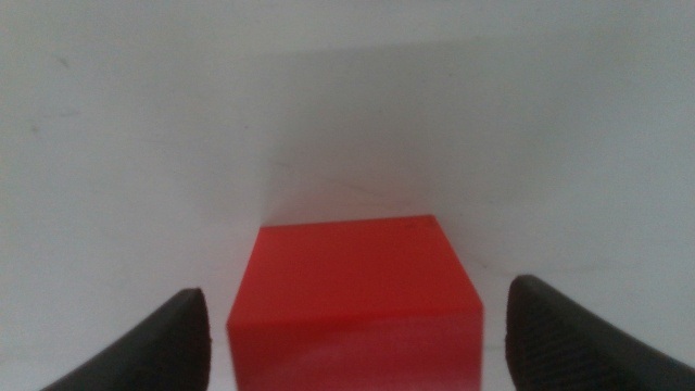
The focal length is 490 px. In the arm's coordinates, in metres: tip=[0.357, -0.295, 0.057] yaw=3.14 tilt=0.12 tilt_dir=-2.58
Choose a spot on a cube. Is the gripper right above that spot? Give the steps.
Cube: pixel (355, 299)
Spot straight below the gripper: (363, 323)
Gap right in the picture: about -0.003 m
Gap up in the picture: about 0.014 m
Picture right, in the arm's axes = (cos(yaw), sin(yaw)) = (cos(3.14), sin(3.14)) = (-1.000, 0.002)
Picture up, in the arm's axes = (-sin(yaw), cos(yaw)) = (-0.002, -1.000)
Move = gap right * picture right + gap up * picture up = -0.003 * (-1.000, 0.002) + 0.014 * (-0.002, -1.000) = (0.003, -0.014) m
New position = tip + move = (0.357, -0.295) + (0.003, -0.014) = (0.360, -0.309) m
Distance to move = sqrt(0.003^2 + (-0.014)^2) = 0.014 m
Lined up (within 0.02 m)? 0.014 < 0.02, so yes
